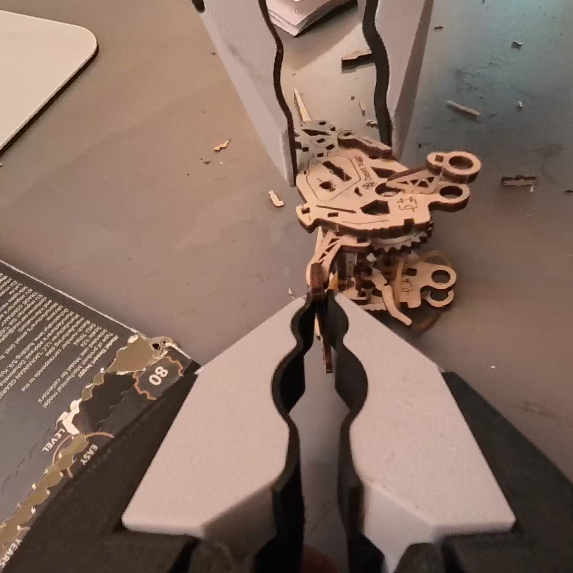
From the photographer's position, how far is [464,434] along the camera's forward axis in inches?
2.86

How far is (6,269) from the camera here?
0.614 ft

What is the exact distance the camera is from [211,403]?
0.085 metres

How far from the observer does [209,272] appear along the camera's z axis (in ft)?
0.683

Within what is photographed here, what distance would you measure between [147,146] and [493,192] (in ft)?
0.669

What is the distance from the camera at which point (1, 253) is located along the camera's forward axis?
0.227m

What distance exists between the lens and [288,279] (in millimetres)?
202

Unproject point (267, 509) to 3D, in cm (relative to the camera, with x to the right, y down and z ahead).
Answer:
(-0.3, 3.9, 6.5)

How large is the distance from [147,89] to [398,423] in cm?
29.0

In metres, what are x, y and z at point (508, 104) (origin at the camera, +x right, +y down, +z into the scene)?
(0.141, -0.112, 0.258)

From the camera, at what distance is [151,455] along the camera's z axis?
7.4cm

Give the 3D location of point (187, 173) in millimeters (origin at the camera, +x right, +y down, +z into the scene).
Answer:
(-56, -62, 248)

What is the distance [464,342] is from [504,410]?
0.034m

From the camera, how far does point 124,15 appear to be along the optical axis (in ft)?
1.136

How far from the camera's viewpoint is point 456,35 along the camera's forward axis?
302mm
